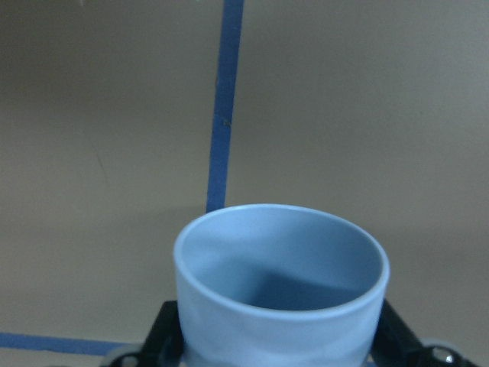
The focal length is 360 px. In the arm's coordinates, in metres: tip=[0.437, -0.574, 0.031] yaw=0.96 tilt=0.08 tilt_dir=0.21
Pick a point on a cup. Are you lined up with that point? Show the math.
Cup: at (283, 283)
Spot straight below the gripper: (269, 301)
Gap right in the picture ~ 0.007 m
Gap up in the picture ~ 0.009 m
Picture right, in the arm's axes = (cos(yaw), sin(yaw)) = (cos(0.96), sin(0.96)) = (0.574, 0.819)
Picture up, in the arm's axes = (-sin(yaw), cos(yaw)) = (-0.819, 0.574)
Move = gap right * picture right + gap up * picture up = 0.007 * (0.574, 0.819) + 0.009 * (-0.819, 0.574) = (-0.003, 0.011) m
New position = tip + move = (0.437, -0.574) + (-0.003, 0.011) = (0.434, -0.563) m
Length of the move = sqrt((-0.003)**2 + 0.011**2) = 0.011 m
Lined up (within 0.02 m)? 0.011 < 0.02, so yes
